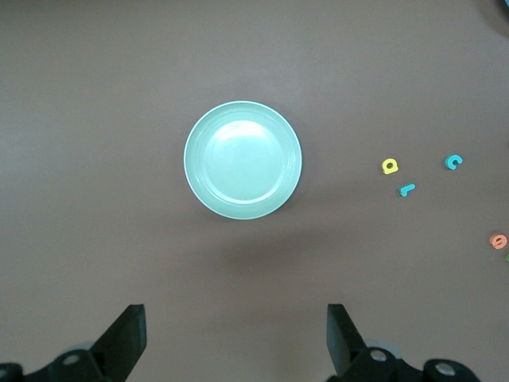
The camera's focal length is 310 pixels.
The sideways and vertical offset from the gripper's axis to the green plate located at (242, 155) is 1.5 centimetres to the left and 9.6 centimetres up.
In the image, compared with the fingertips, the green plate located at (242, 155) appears higher.
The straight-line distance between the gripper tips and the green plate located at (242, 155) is 39.2 centimetres.
